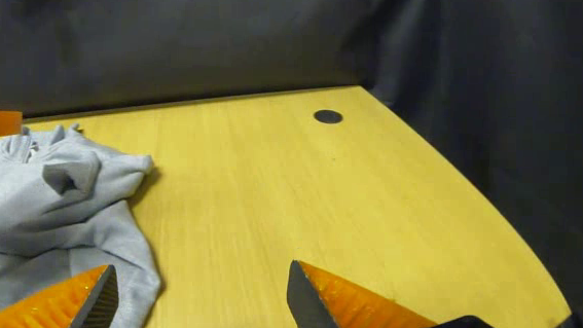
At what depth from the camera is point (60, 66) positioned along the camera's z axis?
511 millimetres

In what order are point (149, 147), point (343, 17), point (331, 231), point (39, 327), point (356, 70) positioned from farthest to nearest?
point (356, 70) > point (343, 17) > point (149, 147) > point (331, 231) > point (39, 327)

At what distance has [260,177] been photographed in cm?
44.9

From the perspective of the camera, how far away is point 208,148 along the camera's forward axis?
1.651ft

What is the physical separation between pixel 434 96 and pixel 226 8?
59.0 centimetres

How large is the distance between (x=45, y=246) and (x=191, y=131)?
13.24 inches

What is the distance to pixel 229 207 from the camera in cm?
39.4

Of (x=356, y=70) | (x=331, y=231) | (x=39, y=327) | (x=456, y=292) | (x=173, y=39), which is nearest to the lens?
(x=39, y=327)

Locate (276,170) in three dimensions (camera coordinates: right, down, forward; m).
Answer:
(-0.021, 0.010, 0.463)

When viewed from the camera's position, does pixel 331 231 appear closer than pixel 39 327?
No

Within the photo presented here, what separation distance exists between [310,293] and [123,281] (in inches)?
8.73

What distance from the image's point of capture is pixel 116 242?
0.966ft

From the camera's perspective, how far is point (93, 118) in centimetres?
57.6

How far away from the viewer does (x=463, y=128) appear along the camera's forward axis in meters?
0.79

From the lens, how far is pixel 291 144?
52.6cm

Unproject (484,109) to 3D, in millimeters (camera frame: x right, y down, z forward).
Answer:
(492, -132, 713)

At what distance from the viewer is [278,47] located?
64.0cm

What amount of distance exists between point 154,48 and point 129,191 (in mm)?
363

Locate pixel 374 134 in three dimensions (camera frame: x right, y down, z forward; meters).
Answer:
(0.146, -0.055, 0.560)

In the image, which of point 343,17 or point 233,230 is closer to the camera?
point 233,230

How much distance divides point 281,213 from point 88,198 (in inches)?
8.74

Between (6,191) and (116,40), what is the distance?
0.39 meters

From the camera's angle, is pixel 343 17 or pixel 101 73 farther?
pixel 343 17
